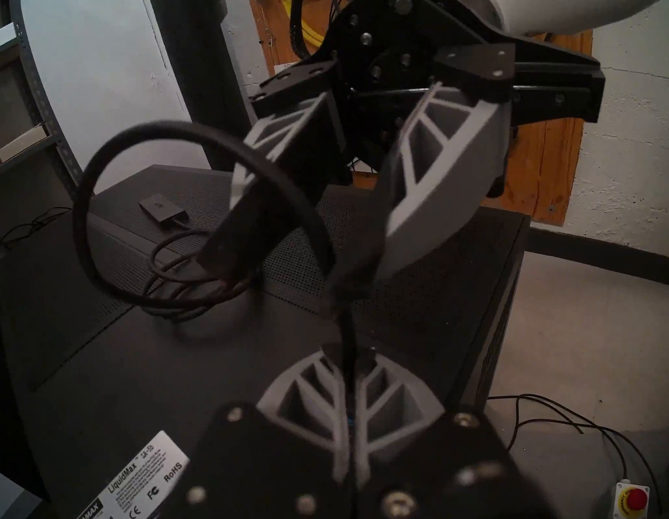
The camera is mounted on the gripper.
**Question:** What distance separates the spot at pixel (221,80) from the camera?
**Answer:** about 57.0 inches

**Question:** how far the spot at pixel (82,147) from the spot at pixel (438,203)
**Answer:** about 68.1 inches

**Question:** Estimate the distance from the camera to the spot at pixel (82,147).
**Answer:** about 50.1 inches

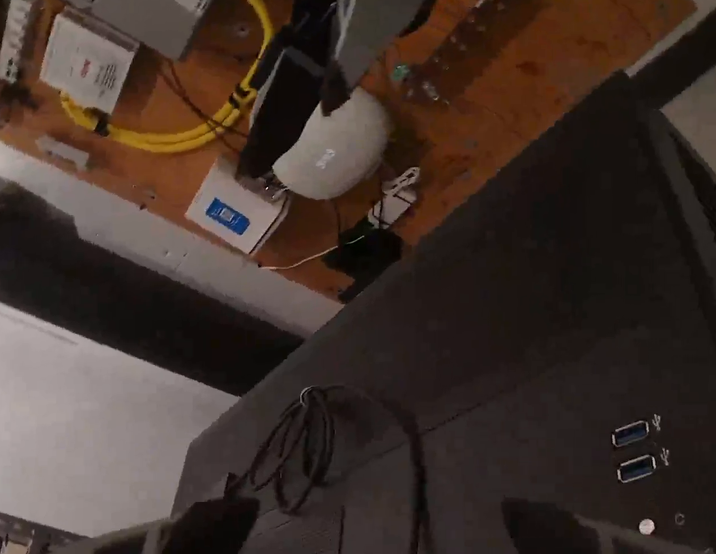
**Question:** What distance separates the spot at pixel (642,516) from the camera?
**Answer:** about 6.4 inches

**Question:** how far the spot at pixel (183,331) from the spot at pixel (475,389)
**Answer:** about 62.5 inches

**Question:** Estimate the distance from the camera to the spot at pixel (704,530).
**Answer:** about 5.7 inches

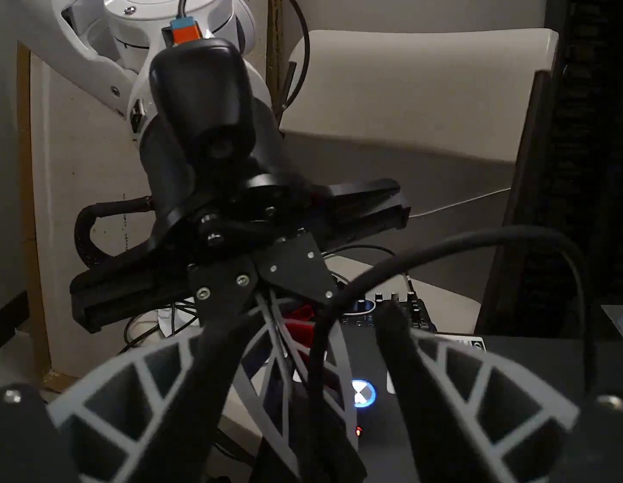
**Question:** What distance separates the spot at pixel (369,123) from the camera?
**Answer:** about 29.7 inches

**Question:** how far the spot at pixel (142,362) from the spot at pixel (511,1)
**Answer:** about 41.6 inches

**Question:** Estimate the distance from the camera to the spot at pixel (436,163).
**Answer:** about 40.9 inches

